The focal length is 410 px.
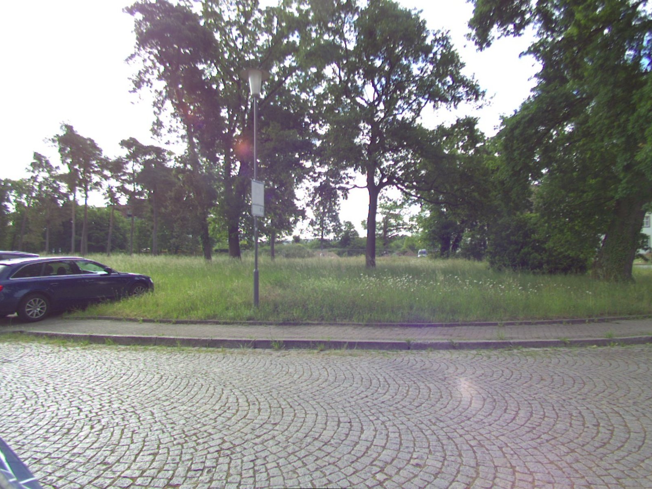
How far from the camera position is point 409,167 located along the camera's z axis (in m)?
26.3

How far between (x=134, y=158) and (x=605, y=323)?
2675 inches

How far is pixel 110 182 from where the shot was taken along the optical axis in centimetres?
7790

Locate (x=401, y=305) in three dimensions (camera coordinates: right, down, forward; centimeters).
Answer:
(164, 128, 890)

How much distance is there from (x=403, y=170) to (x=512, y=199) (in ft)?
30.2

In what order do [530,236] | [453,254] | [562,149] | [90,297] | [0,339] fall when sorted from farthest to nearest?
[453,254] → [530,236] → [562,149] → [90,297] → [0,339]

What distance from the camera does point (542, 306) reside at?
366 inches

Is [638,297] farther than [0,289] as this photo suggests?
Yes

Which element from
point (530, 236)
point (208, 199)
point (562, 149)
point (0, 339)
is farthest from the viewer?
point (208, 199)

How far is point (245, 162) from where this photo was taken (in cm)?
3896

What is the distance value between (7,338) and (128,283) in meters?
3.94

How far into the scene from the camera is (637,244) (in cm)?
1547

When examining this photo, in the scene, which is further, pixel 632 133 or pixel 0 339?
pixel 632 133

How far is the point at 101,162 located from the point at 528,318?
7037 centimetres

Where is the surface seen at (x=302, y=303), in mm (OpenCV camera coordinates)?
(-514, 1262, 8958)

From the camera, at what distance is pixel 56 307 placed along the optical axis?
957 centimetres

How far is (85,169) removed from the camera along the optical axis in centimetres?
5890

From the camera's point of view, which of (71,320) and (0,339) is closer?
(0,339)

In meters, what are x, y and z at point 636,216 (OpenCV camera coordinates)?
(11.46, -0.99, 15.28)

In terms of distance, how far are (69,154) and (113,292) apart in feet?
222

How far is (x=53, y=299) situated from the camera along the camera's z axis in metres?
9.50

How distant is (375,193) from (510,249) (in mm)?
8269

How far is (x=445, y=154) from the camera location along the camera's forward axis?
814 inches
